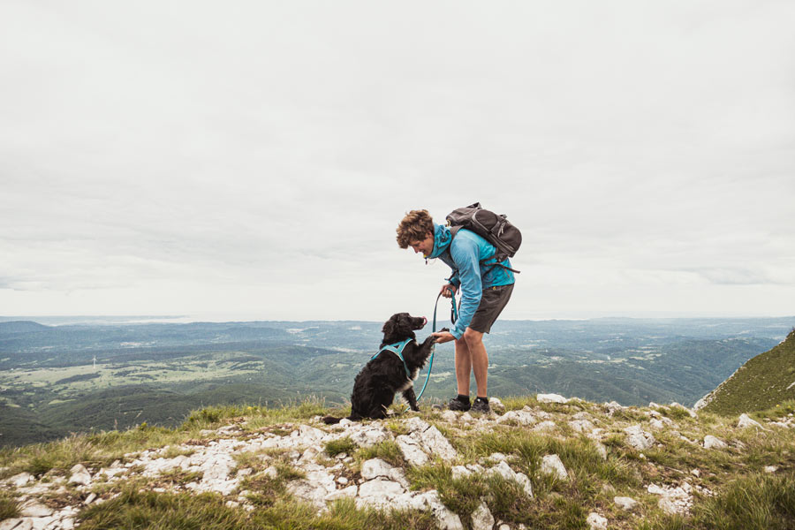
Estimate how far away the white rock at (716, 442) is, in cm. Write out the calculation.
Edge pixels: (703, 444), (726, 444)
Actual span ≈ 32.6 cm
Span in the image = 726 - 703 = 23 px
Focal length ≈ 350 px
Distance from the camera = focal length · actual span / span in the image = 350 · 32.6 / 23 = 496.1 cm
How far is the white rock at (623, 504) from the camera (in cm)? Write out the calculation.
Edge pixels: (614, 502), (637, 504)
Actual span ≈ 21.8 cm
Span in the image = √((637 - 614)² + (504 - 502)²) = 23 px
Distance from the camera = focal length · actual span / span in the image = 350 · 21.8 / 23 = 331.7 cm
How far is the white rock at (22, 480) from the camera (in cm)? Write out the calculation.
Edge pixels: (8, 483), (32, 475)
Actual span ≈ 25.2 cm
Span in the image = √((32 - 8)² + (483 - 475)²) = 25 px
Distance from the camera = focal length · actual span / span in the image = 350 · 25.2 / 25 = 352.8 cm
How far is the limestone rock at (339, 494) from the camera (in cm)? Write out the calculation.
Edge pixels: (325, 497), (357, 490)
Actual span ≈ 32.7 cm
Span in the image = √((357 - 325)² + (497 - 490)²) = 33 px
Distance from the camera = focal length · actual span / span in the image = 350 · 32.7 / 33 = 346.8 cm
